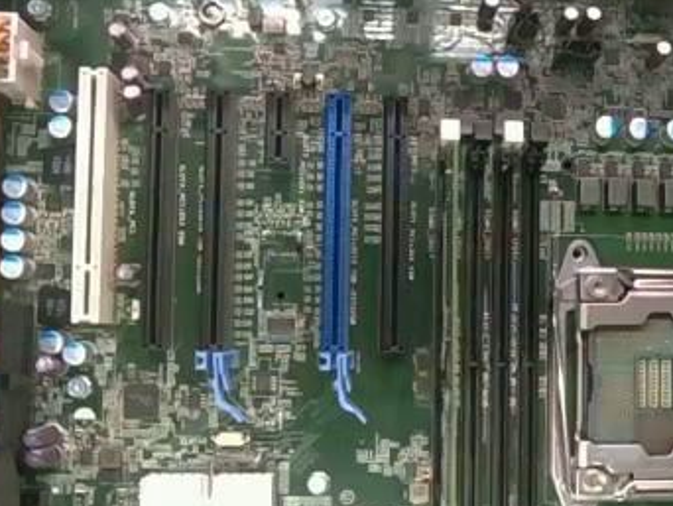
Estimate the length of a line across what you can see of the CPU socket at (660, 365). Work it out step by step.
Real size ≈ 8.4 cm
Endpoints: (660, 270), (660, 501)
Size in pixels = 501 - 270 = 231 px
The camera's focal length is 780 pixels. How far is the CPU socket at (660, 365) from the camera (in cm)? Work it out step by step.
Depth = focal length · real size / size in pixels = 780 · 8.4 / 231 = 28.4 cm
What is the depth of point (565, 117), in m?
0.289
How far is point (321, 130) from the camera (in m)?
0.281
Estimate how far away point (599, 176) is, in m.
0.288
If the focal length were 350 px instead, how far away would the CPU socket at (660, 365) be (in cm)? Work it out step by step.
Depth = focal length · real size / size in pixels = 350 · 8.4 / 231 = 12.7 cm
